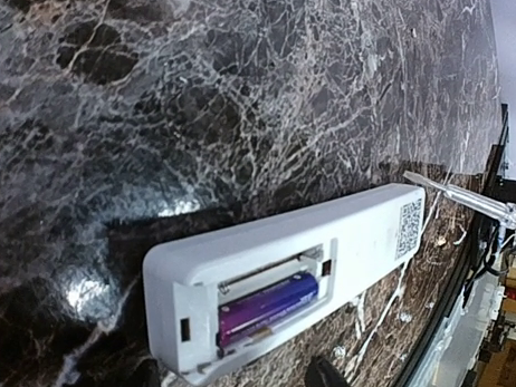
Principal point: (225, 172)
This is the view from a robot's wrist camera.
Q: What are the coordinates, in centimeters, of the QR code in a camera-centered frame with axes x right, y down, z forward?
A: (8.4, 1.9, 16.2)
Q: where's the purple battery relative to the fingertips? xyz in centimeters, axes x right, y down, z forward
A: (0.6, -1.7, 0.7)
